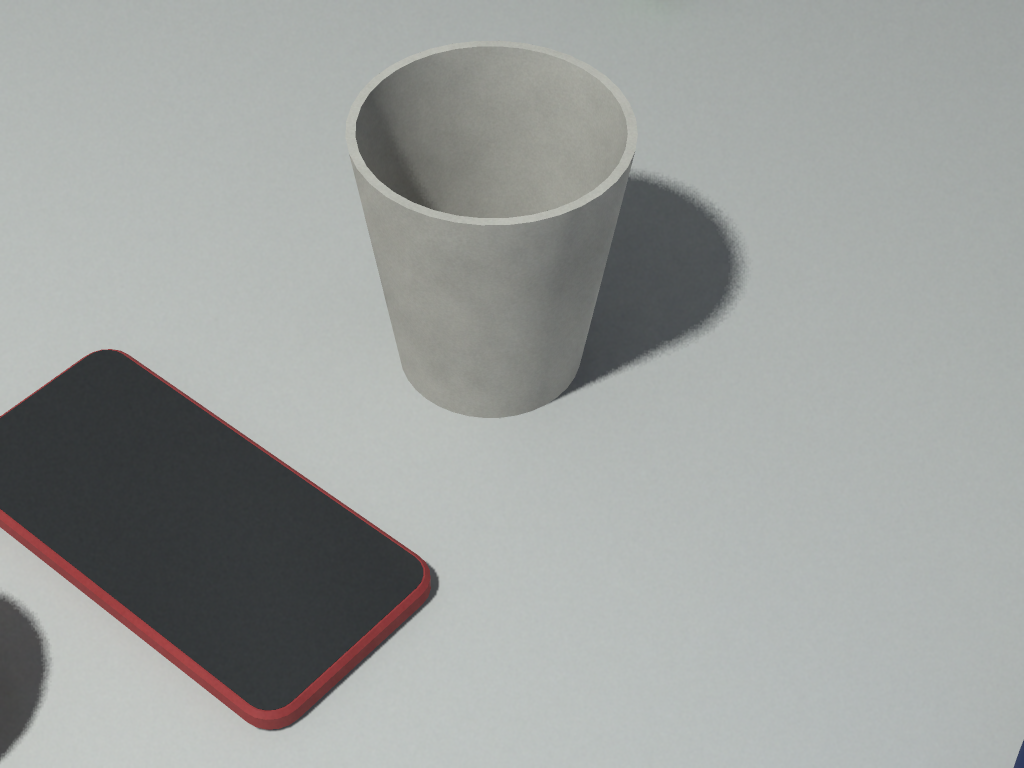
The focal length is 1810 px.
Estimate the camera's range to the cup near (491, 157). Measure in cm. Don't use digits.
sixty centimetres
Nearer to camera: the phone near (200, 538), or the spot at pixel (547, 38)?
the phone near (200, 538)
Quick sanity check: the spot at pixel (161, 625) more than 100 centimetres out from the camera?
no
How far is the spot at pixel (239, 210) from me, looking through this camera in cm? Don't use digits.
sixty-six centimetres
In terms of distance to the camera, which is greater: the spot at pixel (162, 542) or the spot at pixel (374, 58)?
the spot at pixel (374, 58)
From the camera, how far is the spot at pixel (515, 221) in cm? Don't use digits.
fifty-one centimetres
Depth of the spot at pixel (415, 105) from the viewer in cm? Don't use digits.
fifty-seven centimetres
